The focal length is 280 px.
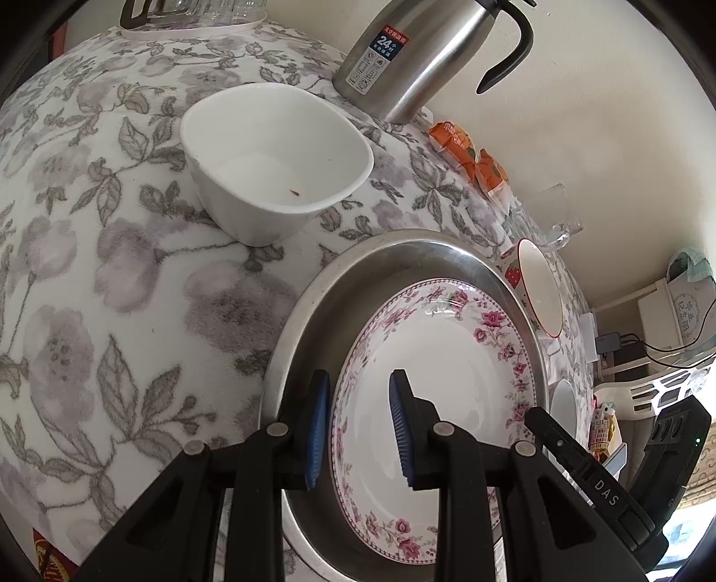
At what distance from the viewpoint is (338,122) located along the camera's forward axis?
0.517 feet

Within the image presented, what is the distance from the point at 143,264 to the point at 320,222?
0.130m

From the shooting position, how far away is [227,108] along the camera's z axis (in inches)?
4.96

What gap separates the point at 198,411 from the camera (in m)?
0.124

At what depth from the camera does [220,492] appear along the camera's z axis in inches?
2.39

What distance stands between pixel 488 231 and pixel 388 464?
0.304 m

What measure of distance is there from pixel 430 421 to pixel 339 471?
0.048m

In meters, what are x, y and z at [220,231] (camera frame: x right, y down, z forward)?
(-0.088, -0.050, 0.158)

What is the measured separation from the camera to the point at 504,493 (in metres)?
0.058

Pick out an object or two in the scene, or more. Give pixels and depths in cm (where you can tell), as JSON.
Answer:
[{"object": "plain white bowl", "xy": [275, 166], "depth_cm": 19.2}, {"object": "steel thermos jug", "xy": [421, 49]}, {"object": "floral plate", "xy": [452, 385], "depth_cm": 18.3}, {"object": "shallow steel tray", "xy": [322, 323], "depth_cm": 11.7}, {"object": "strawberry bowl", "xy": [539, 287], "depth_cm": 28.8}]

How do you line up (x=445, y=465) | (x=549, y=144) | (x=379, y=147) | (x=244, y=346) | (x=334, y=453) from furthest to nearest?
1. (x=549, y=144)
2. (x=379, y=147)
3. (x=244, y=346)
4. (x=334, y=453)
5. (x=445, y=465)

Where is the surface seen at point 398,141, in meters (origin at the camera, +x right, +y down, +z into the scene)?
(0.048, -0.191, 0.270)

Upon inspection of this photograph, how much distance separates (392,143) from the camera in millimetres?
264

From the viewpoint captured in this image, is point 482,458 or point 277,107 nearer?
point 482,458

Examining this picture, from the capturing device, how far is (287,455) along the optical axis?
70 mm

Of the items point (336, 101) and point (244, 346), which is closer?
point (244, 346)

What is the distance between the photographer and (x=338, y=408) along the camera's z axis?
0.361 ft

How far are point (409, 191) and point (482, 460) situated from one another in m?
0.257
